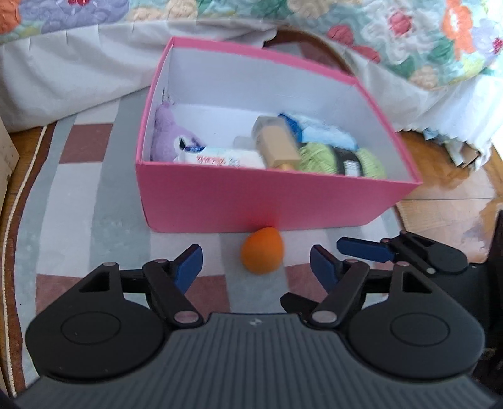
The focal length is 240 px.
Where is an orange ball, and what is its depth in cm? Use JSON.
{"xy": [262, 252], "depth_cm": 21.1}
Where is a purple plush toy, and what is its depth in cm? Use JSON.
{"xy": [168, 135], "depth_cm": 21.6}
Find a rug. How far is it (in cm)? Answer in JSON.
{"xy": [82, 219], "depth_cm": 19.9}
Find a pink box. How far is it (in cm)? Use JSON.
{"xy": [219, 86], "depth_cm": 31.0}
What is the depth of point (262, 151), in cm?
24.8
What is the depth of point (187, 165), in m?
0.139
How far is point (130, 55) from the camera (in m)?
0.257
